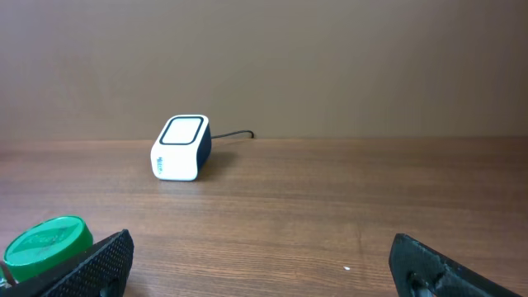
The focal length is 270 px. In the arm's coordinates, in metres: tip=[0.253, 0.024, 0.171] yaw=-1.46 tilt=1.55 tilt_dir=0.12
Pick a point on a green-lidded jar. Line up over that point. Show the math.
Green-lidded jar: at (50, 242)
Going straight down, the gripper lands: below the picture
Offset right in the picture ≈ -0.206 m
Offset up in the picture ≈ 0.112 m
Picture right, in the arm's axes = (cos(yaw), sin(yaw)) = (cos(-1.46), sin(-1.46)) = (0.111, -0.994)
Picture up, in the arm's axes = (-sin(yaw), cos(yaw)) = (0.994, 0.111)
Move = offset right * picture right + offset up * picture up = -0.206 * (0.111, -0.994) + 0.112 * (0.994, 0.111) = (0.088, 0.217) m
Goal = tip + move = (0.253, 0.024) + (0.088, 0.217) = (0.341, 0.241) m
Distance to move = sqrt(0.088^2 + 0.217^2) = 0.234 m
Lined up already (within 0.02 m)? 0.234 >= 0.02, so no
